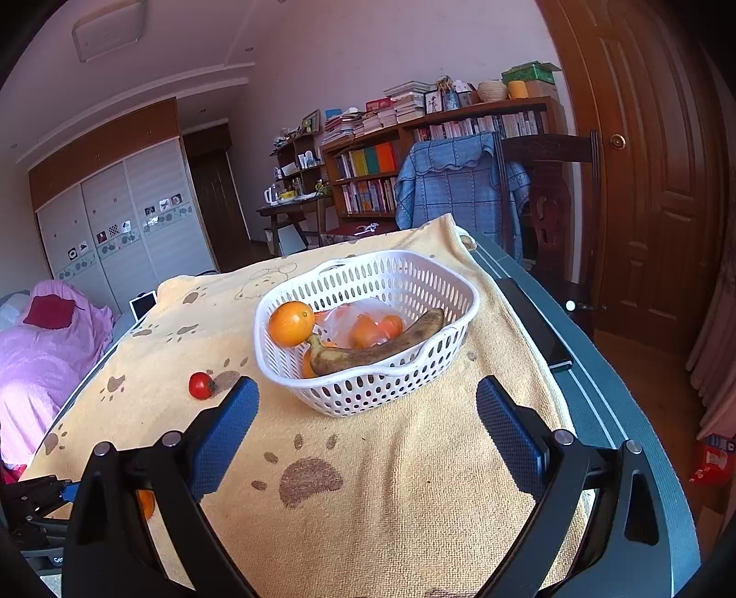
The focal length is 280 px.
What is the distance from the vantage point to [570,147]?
2.113 feet

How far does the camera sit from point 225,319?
39.3 cm

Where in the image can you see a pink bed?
(42, 368)

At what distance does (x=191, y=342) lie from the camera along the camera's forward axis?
351 millimetres

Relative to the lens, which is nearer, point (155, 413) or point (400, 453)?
point (400, 453)

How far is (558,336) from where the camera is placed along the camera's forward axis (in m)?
0.22

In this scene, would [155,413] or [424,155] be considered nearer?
[155,413]

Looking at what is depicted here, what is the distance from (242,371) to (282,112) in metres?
3.25

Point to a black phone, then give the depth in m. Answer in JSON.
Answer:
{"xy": [538, 327], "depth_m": 0.243}

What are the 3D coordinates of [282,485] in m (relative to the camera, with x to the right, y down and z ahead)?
(-0.058, 0.129, 0.162)

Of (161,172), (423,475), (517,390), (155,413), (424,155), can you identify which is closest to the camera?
(423,475)

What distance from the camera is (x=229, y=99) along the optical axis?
10.770 ft

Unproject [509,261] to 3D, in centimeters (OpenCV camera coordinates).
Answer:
(22.7, -6.3, 40.0)

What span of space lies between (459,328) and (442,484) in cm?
10.0

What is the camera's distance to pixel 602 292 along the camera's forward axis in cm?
102.4

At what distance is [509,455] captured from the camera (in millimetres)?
73

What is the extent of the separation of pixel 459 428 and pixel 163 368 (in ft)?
1.21

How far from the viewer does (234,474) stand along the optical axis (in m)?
0.17

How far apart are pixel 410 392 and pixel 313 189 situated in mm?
2597

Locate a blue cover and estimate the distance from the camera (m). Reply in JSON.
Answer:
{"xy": [456, 184], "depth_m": 1.069}

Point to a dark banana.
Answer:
(376,359)
